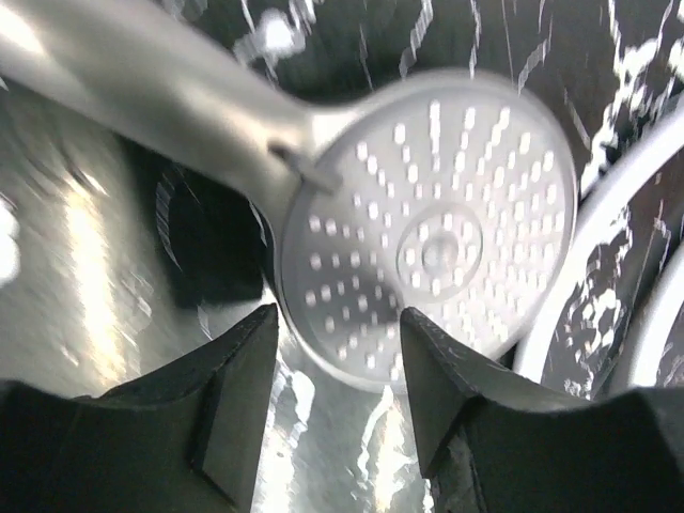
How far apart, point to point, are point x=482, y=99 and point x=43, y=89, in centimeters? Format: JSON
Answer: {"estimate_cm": 12.6}
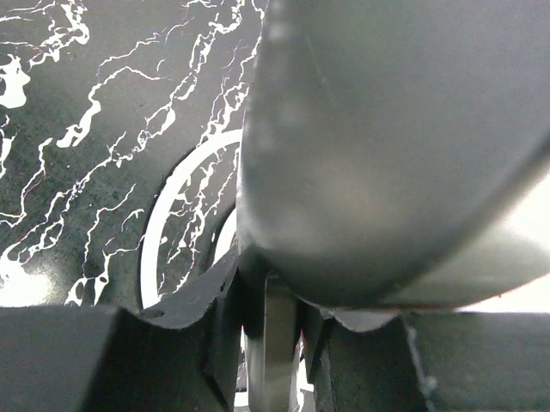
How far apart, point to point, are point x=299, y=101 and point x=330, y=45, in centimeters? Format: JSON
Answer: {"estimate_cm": 1.2}
